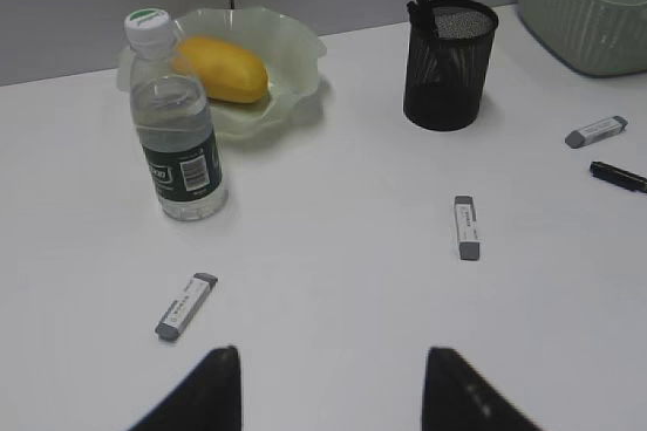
the bottle aperture needed - 5.7 centimetres
estimated depth of the basket seen at (x=607, y=24) - 58.6 centimetres
